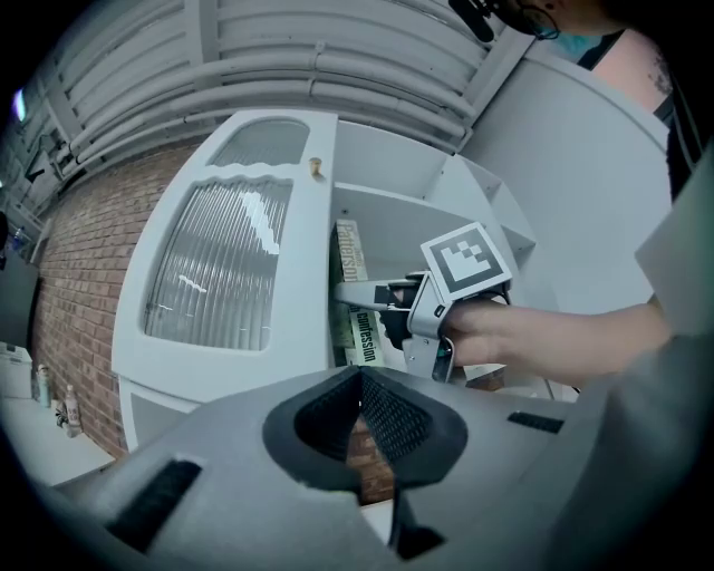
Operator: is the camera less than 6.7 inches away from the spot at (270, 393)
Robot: Yes
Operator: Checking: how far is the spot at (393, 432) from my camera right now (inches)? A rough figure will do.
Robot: About 3 inches
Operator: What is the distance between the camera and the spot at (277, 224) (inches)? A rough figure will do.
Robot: About 8 inches
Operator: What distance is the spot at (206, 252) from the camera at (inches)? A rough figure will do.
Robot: About 7 inches
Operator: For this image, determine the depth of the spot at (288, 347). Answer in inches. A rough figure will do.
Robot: About 6 inches
